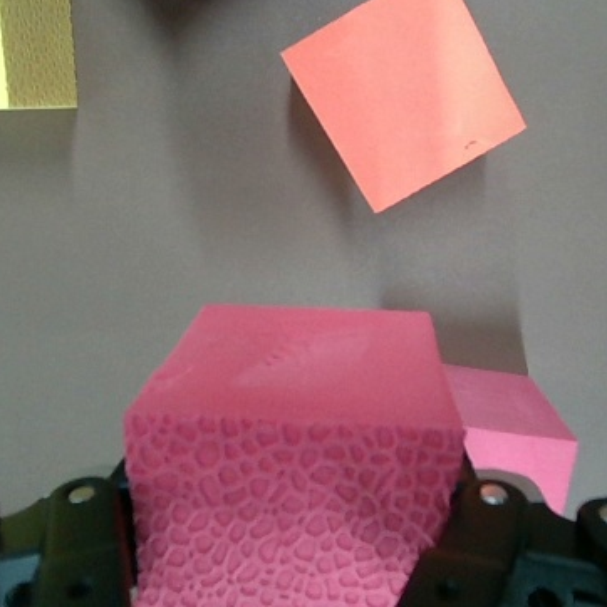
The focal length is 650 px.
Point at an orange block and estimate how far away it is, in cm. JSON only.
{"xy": [401, 83], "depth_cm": 21.2}
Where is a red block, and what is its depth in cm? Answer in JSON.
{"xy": [294, 440], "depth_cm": 11.2}
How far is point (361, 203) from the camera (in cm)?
27.9
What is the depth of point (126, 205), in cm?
27.6
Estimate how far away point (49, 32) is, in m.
0.243
